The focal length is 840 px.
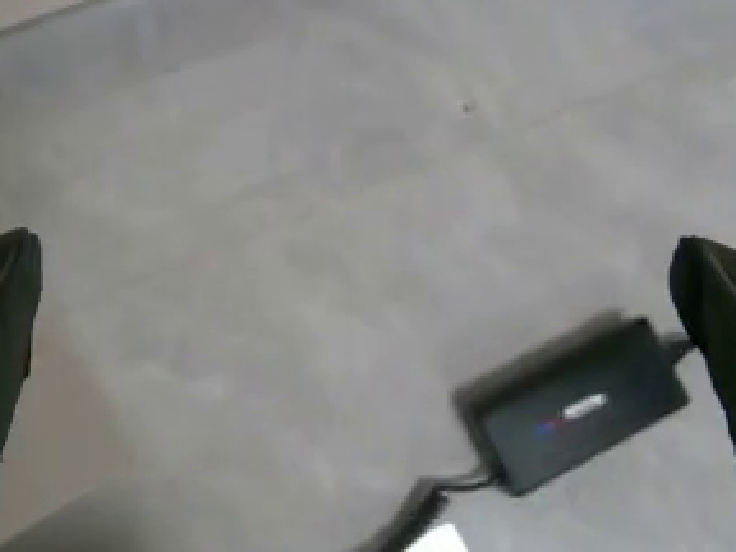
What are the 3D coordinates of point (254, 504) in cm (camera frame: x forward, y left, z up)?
(74.3, 10.2, -20.5)

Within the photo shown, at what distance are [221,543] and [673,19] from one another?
0.69m

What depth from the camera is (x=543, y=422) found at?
2.550 ft

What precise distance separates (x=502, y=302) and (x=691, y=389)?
200 millimetres

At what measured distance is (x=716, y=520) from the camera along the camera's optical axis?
0.83 m

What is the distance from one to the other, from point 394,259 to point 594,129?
0.24m

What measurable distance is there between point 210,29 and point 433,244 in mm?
301

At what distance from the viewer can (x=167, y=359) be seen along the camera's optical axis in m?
0.75

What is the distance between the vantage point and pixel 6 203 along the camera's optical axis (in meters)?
0.74

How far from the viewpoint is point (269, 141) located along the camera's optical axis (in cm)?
80.1

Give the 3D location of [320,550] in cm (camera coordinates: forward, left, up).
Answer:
(74.8, 4.3, -24.7)

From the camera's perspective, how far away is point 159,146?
0.78 m

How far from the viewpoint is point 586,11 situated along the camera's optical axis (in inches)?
34.37

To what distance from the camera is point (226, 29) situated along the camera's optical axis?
80.7cm

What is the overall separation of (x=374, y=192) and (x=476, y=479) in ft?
0.94

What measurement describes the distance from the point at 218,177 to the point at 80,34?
0.624ft

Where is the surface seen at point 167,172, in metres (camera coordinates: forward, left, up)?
(0.771, 0.188, 0.097)

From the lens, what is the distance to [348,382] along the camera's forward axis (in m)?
0.78
